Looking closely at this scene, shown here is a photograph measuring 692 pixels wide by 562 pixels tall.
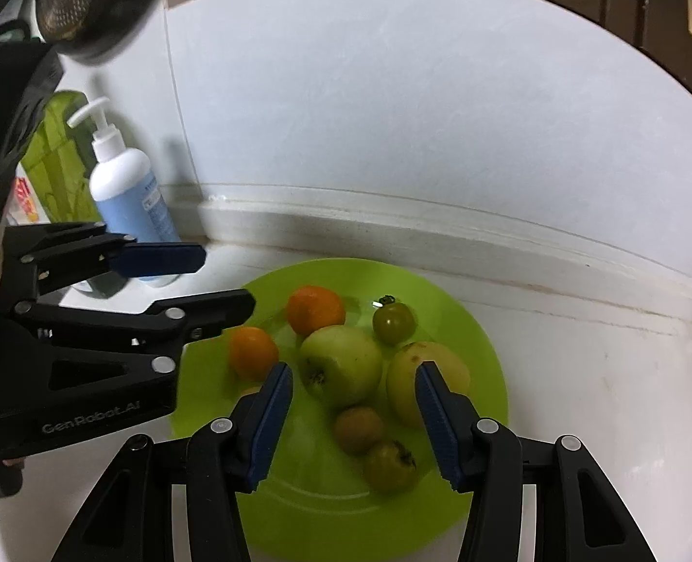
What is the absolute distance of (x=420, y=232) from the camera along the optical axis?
243 millimetres

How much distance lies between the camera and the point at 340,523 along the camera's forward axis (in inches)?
4.86

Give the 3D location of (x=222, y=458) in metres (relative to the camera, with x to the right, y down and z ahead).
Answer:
(-0.033, 0.046, 0.064)

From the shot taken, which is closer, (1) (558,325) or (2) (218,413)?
(2) (218,413)

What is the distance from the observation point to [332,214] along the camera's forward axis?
255 mm

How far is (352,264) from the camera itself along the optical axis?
246mm

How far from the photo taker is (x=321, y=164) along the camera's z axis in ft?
0.765

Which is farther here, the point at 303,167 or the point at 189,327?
the point at 303,167

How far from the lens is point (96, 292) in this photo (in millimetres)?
235

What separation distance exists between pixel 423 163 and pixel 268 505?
25.3 centimetres

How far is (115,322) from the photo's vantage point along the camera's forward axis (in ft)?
0.247

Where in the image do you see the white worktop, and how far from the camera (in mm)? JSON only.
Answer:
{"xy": [592, 391], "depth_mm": 175}

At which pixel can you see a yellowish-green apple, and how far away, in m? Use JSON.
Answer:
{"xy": [406, 381], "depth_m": 0.152}

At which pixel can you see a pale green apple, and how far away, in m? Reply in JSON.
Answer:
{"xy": [342, 364], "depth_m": 0.155}

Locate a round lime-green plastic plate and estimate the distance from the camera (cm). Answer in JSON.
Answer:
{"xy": [330, 532], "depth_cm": 11.8}

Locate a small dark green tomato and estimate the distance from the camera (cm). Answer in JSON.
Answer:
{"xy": [392, 324], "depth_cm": 19.7}

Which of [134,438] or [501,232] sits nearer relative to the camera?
[134,438]

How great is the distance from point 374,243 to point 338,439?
167 mm

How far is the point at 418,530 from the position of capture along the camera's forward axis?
114 millimetres

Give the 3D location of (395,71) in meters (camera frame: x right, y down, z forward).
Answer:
(0.032, -0.142, 0.165)

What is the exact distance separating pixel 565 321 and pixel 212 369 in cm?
30.2
